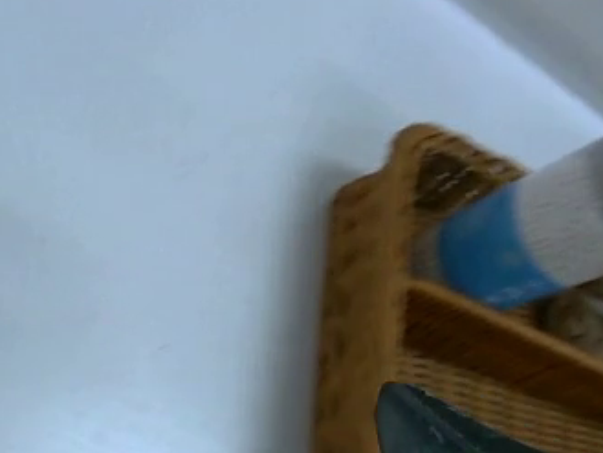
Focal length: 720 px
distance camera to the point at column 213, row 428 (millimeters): 337
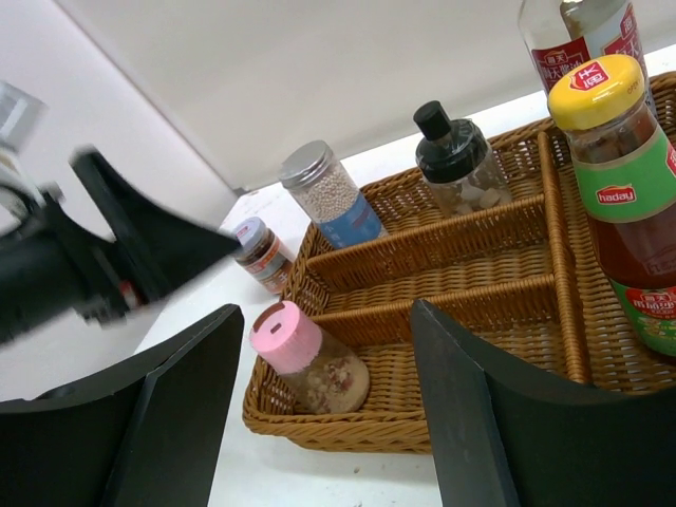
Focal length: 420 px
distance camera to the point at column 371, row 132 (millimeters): 726
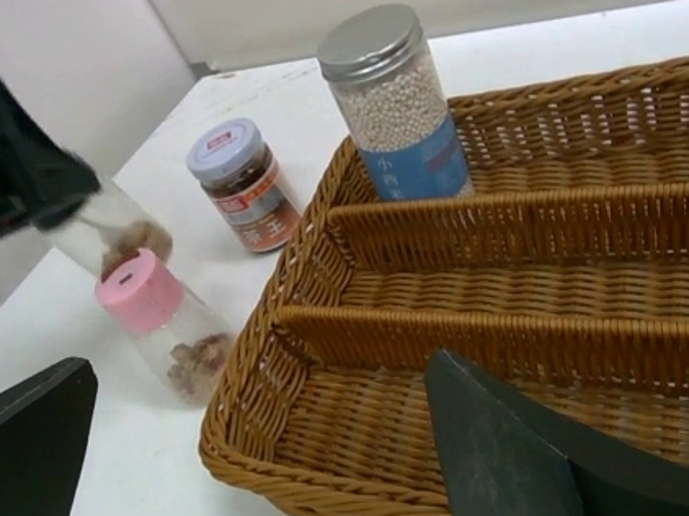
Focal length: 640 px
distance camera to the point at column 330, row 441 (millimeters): 364
